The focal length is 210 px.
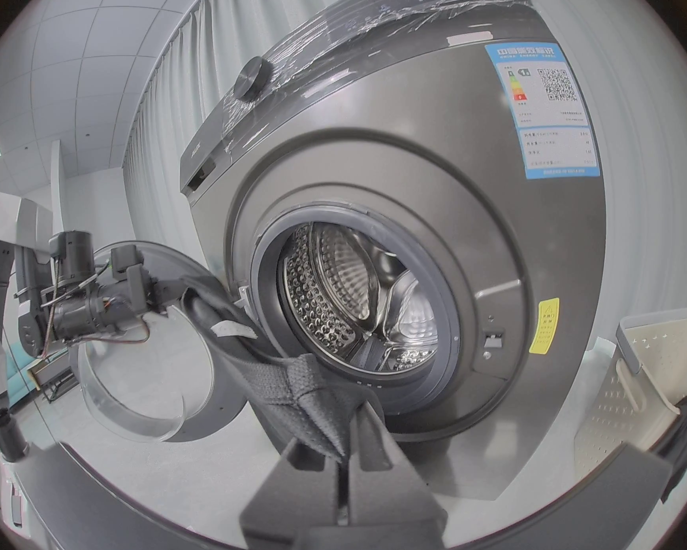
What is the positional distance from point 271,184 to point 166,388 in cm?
45.7

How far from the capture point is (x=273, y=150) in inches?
8.43

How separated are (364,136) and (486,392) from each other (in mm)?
295

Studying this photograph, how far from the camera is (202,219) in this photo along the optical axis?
35.5 centimetres

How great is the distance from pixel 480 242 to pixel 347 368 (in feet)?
1.128

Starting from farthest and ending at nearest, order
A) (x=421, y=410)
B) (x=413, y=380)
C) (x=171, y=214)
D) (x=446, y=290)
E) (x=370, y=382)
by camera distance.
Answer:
(x=171, y=214) > (x=370, y=382) > (x=413, y=380) > (x=421, y=410) > (x=446, y=290)

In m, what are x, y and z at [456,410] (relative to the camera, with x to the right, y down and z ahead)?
(0.145, 0.171, 0.211)

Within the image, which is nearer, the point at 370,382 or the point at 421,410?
the point at 421,410

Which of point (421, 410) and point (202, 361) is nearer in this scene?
point (421, 410)

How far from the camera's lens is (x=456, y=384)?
0.204 m

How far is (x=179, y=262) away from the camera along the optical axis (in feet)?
0.999

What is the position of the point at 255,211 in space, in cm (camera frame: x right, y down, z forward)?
(-12.8, -9.4, 28.0)

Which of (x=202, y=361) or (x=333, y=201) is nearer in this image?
(x=333, y=201)

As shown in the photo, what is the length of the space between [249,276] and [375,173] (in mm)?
268

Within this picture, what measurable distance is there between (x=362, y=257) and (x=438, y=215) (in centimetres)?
38.4

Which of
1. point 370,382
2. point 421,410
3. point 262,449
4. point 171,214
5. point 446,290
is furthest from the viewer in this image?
point 171,214

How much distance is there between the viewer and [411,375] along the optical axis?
1.006 ft

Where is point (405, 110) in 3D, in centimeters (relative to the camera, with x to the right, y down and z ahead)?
(5.1, -13.4, 13.8)

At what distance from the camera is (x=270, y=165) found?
233 millimetres

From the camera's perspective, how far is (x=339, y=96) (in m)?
0.156

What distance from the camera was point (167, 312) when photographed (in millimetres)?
298

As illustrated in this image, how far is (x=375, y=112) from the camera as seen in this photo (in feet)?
0.491

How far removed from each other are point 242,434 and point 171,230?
1.693 m
